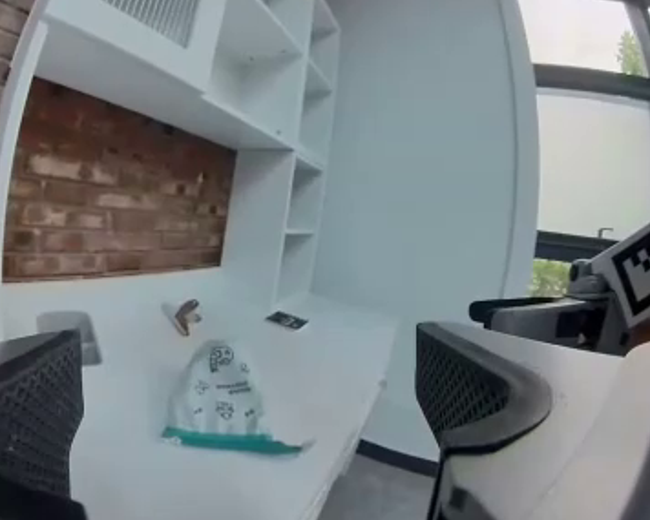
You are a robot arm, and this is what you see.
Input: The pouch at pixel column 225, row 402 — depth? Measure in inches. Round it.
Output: 15 inches
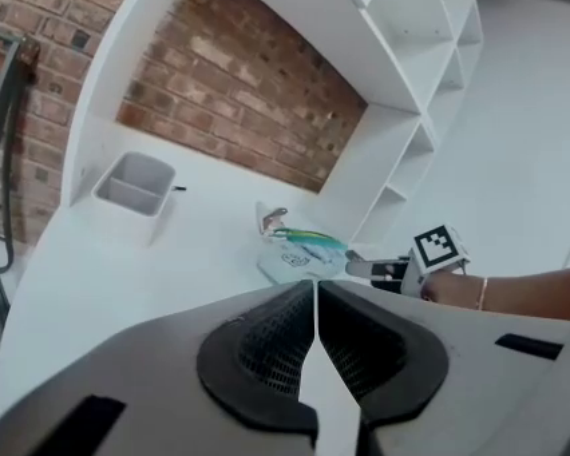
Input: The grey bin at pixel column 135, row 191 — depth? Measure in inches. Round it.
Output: 10 inches
